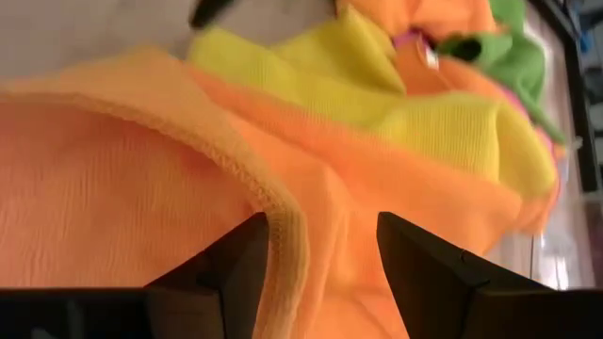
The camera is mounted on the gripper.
I want to know how far the spot at (17, 129) is from the camera. Report lengths in cm. Just the number. 12.1
I want to know how far the spot at (98, 294) is from the camera. Report lengths in cm. Just the number. 3.4
I want to know how far the spot at (545, 96) is from the camera. Report lengths in cm. Just the number. 50.6
I want to know how far the spot at (203, 196) is from the camera. Report lengths in cm. Just the number. 14.3
I want to know how far the spot at (301, 105) is from the camera. Report lengths in cm. Just the number. 18.9
